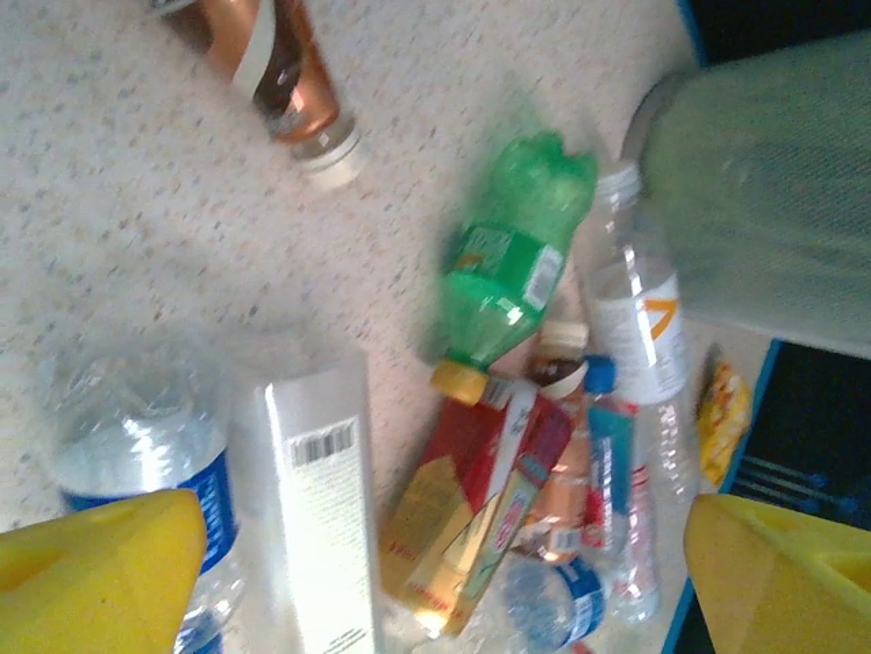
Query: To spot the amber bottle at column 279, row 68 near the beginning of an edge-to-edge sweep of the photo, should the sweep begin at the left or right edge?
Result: left
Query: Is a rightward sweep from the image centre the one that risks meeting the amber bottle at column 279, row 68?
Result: no
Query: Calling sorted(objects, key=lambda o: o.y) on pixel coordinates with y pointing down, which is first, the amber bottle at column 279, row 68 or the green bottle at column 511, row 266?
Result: the amber bottle
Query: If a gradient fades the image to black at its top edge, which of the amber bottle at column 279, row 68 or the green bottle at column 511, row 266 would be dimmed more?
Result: the amber bottle
